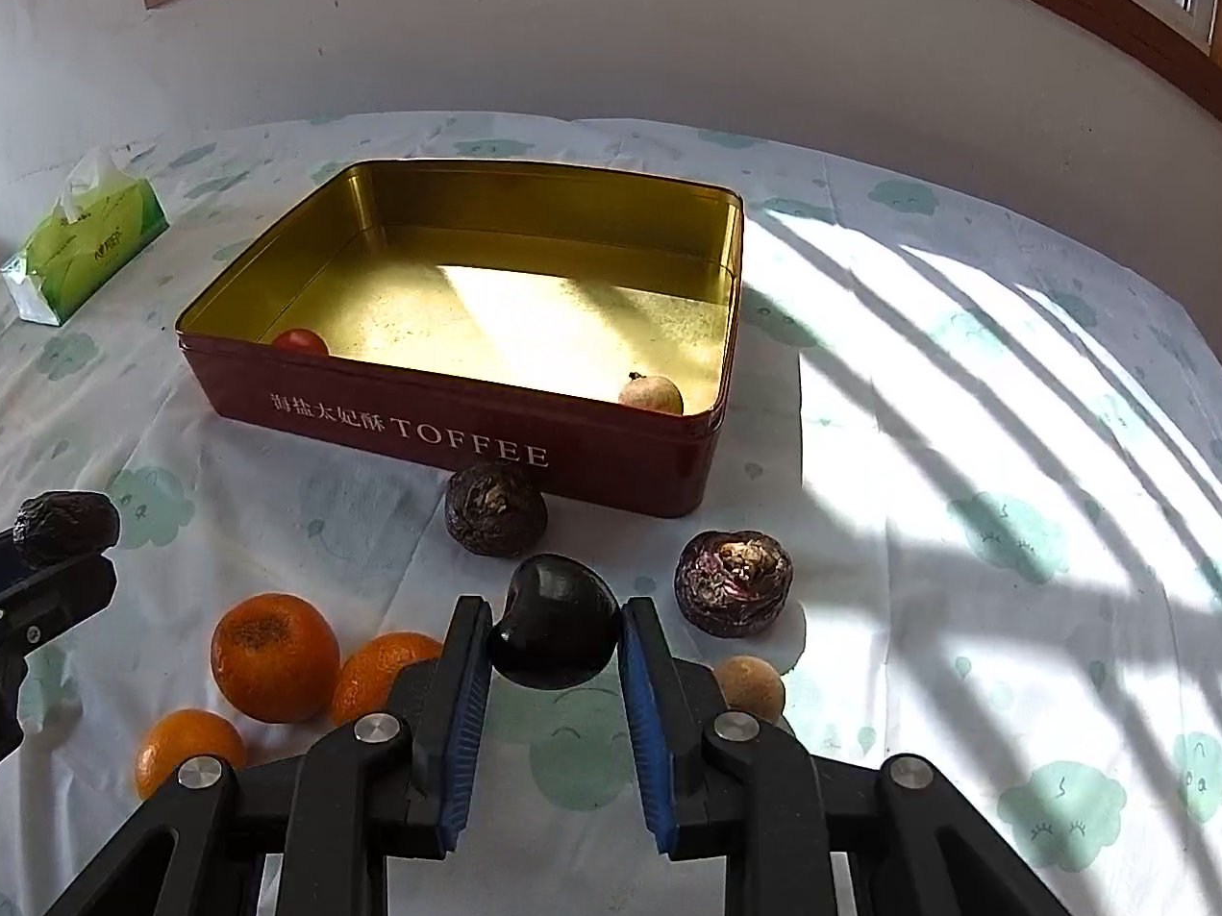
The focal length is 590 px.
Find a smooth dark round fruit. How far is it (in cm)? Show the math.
Location: (559, 629)
Opposite edges: (537, 687), (580, 564)
Size in pixels = sqrt((580 - 537)**2 + (687 - 564)**2) = 130 px
Actual size ~ 2.6 cm
Depth = focal length * actual size / size in pixels = 590 * 2.6 / 130 = 11.8 cm
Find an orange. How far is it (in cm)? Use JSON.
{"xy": [276, 646], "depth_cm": 15.2}
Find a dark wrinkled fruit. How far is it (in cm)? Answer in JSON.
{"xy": [730, 577], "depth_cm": 17.2}
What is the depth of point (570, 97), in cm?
56.9
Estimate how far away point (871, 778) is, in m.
0.067
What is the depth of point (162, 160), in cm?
54.0
